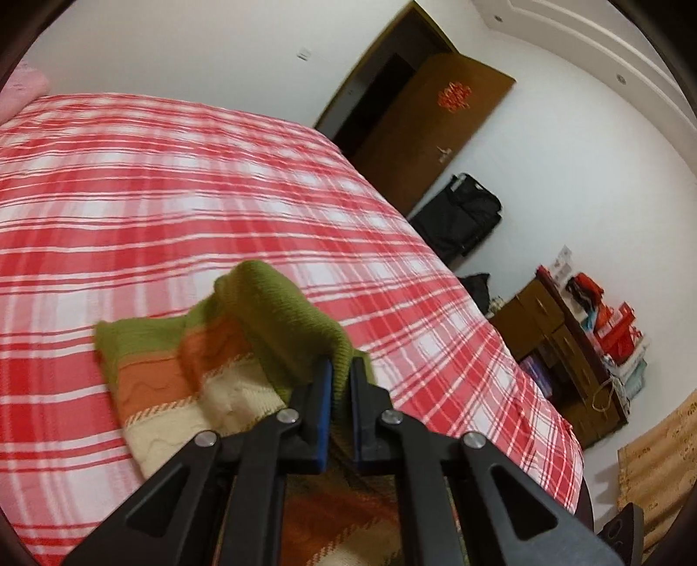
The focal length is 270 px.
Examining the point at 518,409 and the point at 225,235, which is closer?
the point at 225,235

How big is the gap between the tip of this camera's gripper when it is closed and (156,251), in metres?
0.261

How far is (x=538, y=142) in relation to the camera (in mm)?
1419

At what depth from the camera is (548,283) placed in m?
1.160

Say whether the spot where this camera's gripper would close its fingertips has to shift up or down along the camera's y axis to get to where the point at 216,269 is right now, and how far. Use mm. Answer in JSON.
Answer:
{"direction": "up", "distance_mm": 66}

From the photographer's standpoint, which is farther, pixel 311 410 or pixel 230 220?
pixel 230 220

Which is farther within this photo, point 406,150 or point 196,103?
point 406,150

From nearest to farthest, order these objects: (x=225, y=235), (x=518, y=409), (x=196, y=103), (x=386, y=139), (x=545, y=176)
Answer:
(x=225, y=235)
(x=518, y=409)
(x=196, y=103)
(x=545, y=176)
(x=386, y=139)

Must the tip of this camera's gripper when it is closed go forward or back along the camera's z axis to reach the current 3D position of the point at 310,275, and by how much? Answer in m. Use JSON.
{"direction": "forward", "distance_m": 0.236}

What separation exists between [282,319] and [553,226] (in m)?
2.130

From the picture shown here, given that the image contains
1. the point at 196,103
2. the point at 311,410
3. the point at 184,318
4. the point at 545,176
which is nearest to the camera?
the point at 311,410

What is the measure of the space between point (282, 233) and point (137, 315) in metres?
0.252

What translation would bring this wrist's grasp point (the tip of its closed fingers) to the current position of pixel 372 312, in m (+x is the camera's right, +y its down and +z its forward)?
(0.048, -0.011, 0.268)

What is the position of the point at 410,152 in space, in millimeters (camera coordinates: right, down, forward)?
(657, -1358, 2181)

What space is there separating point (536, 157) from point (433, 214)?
1.070m

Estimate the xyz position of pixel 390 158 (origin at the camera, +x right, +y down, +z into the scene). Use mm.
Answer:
(490, -1363, 2333)

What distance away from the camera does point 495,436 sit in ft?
1.135

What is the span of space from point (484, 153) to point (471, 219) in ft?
2.136

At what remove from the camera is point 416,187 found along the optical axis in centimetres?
220.3

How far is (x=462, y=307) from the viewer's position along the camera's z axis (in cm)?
62.6

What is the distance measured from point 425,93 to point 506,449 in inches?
110.39

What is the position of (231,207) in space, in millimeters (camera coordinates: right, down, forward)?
(-171, -140, 377)

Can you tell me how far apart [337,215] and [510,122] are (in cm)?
218.9

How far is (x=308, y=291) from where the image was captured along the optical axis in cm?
34.4

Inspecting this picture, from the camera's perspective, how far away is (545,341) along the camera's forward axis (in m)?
1.188

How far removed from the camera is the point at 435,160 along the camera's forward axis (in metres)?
2.031

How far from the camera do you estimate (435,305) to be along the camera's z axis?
53.9 centimetres
